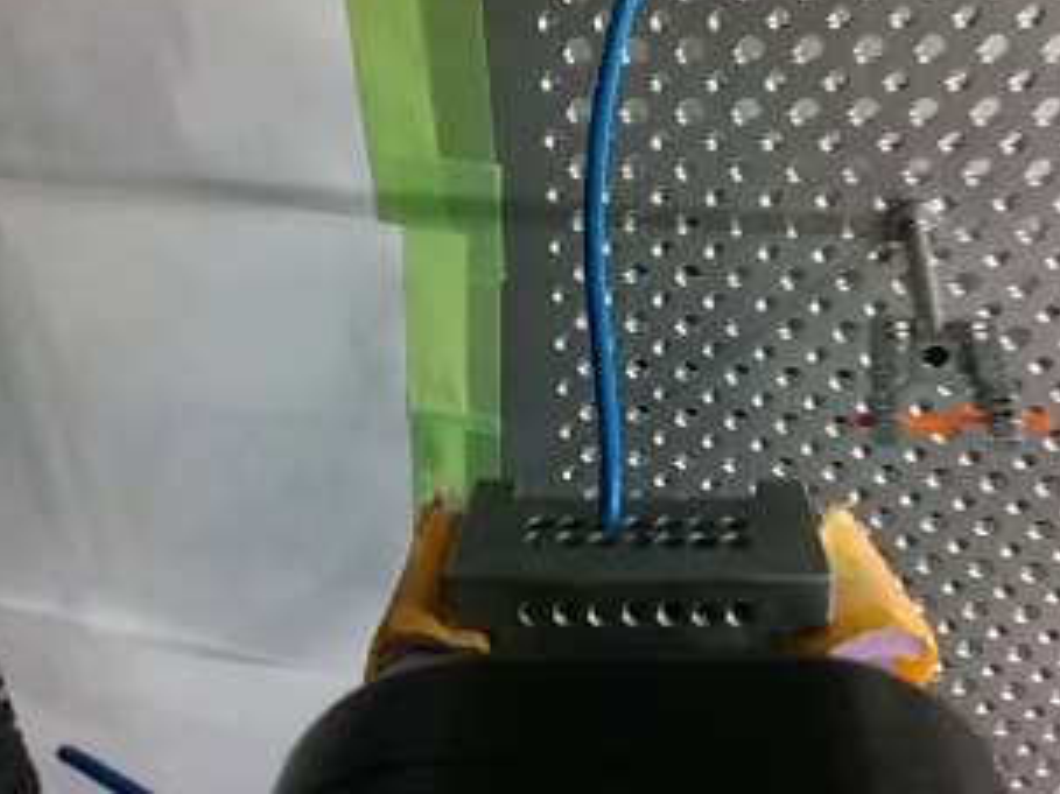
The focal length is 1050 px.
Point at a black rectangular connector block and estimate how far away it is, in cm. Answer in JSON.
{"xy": [704, 578], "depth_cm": 10.9}
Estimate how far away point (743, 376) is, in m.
0.416
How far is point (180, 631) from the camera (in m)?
0.547
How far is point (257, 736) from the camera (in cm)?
56.0
